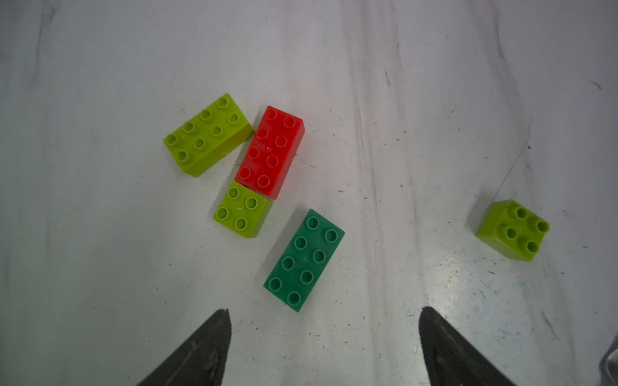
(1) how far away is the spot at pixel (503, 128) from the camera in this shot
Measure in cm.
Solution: Somewhere near 18.8 cm.
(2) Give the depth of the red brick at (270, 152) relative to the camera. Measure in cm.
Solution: 16.7 cm.
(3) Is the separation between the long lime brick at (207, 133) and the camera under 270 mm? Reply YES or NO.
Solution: YES
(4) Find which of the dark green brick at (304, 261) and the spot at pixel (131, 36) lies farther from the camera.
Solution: The spot at pixel (131, 36) is farther.
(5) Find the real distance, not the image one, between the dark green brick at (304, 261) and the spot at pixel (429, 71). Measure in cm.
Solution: ~18.7 cm
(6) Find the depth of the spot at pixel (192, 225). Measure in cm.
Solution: Close to 17.4 cm.
